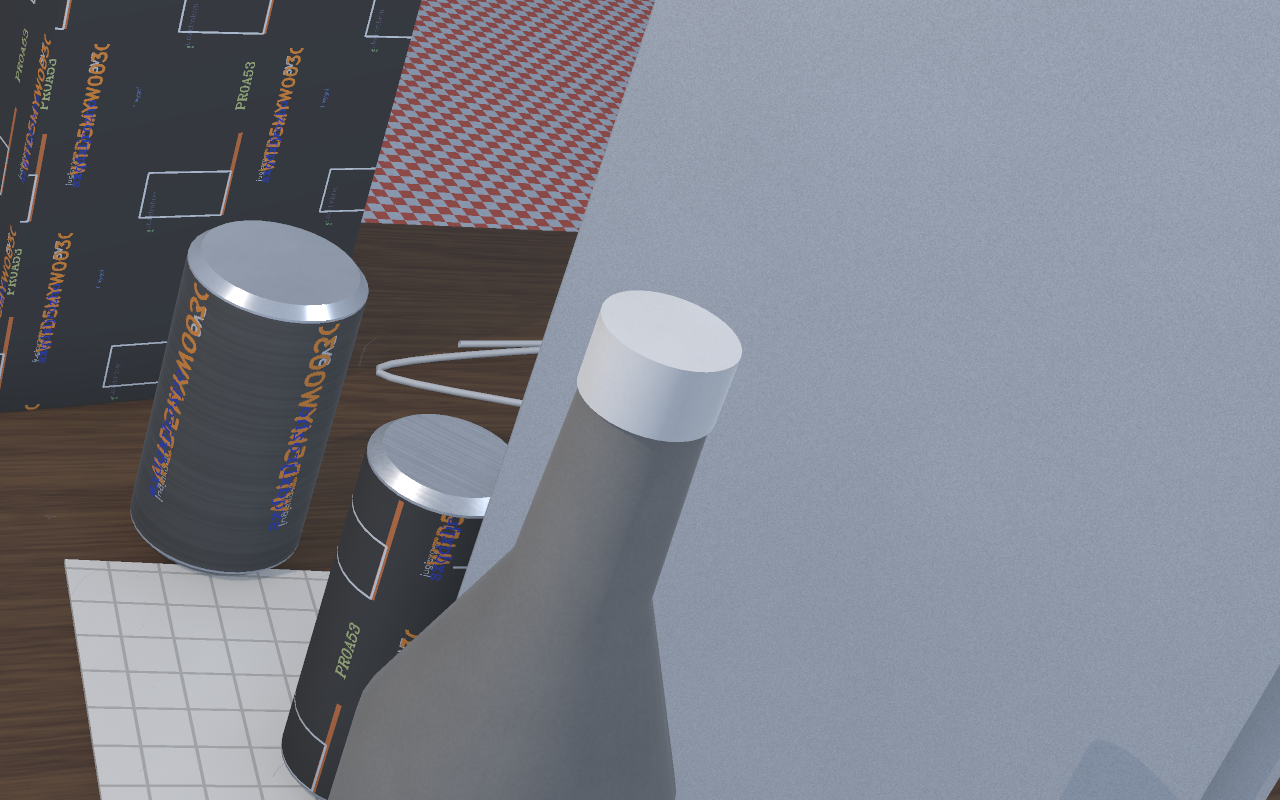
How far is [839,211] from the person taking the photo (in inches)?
20.86

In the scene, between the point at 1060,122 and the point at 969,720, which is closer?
the point at 1060,122

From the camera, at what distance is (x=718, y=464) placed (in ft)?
1.87

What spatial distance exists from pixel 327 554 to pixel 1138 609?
1.296 ft

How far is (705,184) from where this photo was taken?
1.783 feet

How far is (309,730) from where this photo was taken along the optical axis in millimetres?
708

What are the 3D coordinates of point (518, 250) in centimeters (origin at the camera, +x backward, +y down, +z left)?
(-110.8, -7.8, 6.3)

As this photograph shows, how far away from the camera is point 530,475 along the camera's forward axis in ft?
1.97

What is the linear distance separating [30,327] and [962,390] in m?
0.44

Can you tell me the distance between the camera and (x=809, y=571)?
1.871ft

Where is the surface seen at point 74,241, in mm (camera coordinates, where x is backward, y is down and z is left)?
(-823, -61, 219)

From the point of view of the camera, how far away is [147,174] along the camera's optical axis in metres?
0.82

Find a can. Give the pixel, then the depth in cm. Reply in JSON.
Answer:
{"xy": [246, 396], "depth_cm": 75.9}

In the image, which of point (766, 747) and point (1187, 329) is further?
point (766, 747)

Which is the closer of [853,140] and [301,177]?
[853,140]

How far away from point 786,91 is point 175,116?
0.36 meters

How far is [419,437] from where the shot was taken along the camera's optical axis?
0.68 meters

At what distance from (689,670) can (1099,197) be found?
18.4 cm
